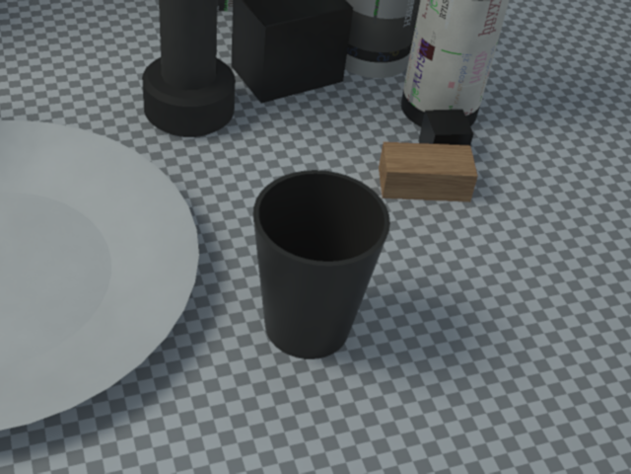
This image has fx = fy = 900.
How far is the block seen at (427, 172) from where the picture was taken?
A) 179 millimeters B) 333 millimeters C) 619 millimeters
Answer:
C)
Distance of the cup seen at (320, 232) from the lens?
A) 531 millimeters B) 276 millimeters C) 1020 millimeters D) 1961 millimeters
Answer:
A)
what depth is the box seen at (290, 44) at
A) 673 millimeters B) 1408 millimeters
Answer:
A)
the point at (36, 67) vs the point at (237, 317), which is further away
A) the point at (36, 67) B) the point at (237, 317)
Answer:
A)
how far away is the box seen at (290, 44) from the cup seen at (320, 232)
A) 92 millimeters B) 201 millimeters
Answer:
B)
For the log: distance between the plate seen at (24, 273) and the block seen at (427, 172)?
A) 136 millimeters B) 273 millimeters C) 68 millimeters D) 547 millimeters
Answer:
B)
